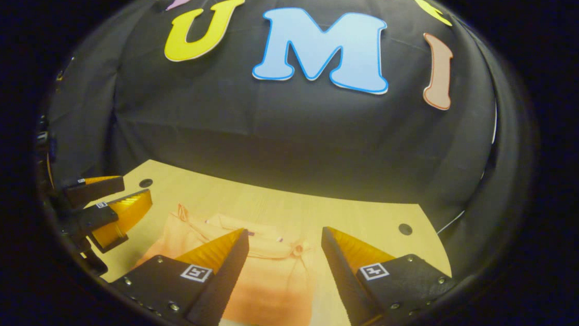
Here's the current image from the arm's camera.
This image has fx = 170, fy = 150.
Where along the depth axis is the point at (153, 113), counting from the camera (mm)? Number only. 439
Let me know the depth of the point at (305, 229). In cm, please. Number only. 37.7
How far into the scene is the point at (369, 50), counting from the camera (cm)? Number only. 29.6
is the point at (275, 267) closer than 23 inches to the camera Yes.
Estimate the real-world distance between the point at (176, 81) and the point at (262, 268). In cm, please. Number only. 64.2
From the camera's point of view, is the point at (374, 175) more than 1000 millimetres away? No.
